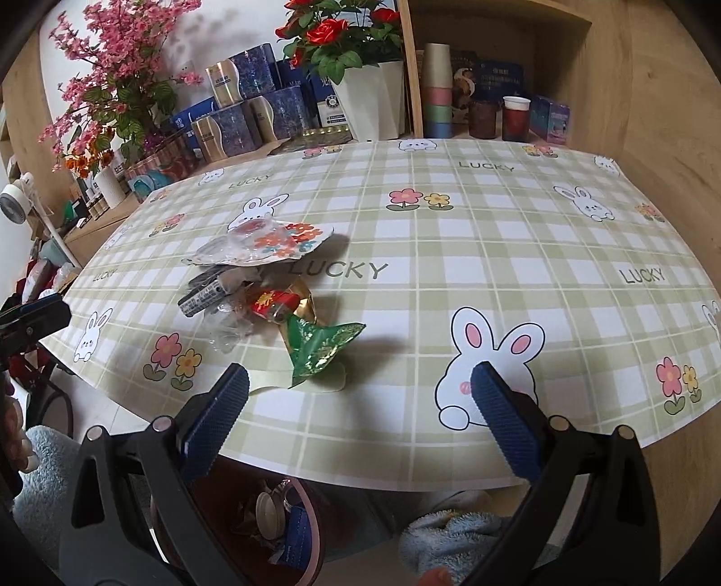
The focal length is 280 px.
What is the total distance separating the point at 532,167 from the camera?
1.189ft

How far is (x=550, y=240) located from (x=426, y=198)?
0.510 feet

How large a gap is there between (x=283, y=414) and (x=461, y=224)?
0.801 ft

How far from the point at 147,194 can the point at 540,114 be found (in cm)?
120.0

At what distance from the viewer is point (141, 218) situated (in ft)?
1.61

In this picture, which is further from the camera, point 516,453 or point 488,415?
point 488,415

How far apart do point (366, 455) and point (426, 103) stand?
0.62m

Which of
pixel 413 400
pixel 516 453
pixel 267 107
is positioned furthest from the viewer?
pixel 267 107

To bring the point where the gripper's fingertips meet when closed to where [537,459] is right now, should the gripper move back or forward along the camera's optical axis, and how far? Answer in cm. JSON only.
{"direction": "back", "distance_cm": 7.5}

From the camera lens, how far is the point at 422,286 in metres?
0.22

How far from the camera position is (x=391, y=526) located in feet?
1.39

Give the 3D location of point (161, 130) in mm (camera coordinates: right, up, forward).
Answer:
(-788, 626, 743)

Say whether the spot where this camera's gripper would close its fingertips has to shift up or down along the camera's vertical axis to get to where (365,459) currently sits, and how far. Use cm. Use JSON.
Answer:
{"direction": "down", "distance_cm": 6.2}

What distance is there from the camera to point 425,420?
151 millimetres

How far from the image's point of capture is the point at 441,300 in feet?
0.69

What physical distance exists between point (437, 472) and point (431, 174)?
362 mm

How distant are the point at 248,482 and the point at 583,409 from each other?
525 mm

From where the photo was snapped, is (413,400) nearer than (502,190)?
Yes

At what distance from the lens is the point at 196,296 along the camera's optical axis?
187 millimetres

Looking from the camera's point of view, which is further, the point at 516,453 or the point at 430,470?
the point at 430,470

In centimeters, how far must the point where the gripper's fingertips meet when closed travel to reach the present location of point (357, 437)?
5.6

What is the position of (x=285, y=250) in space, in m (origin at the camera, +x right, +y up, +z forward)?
(-0.067, 0.034, 0.240)

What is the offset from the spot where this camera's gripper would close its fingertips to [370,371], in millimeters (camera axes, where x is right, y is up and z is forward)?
(5, -18, 51)

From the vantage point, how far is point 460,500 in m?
0.38

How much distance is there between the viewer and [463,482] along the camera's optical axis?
12.0 cm

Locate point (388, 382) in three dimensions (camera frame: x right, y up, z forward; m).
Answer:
(0.018, -0.061, 0.172)

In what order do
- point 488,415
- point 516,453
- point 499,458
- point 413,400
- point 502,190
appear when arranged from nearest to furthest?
point 516,453
point 488,415
point 499,458
point 413,400
point 502,190
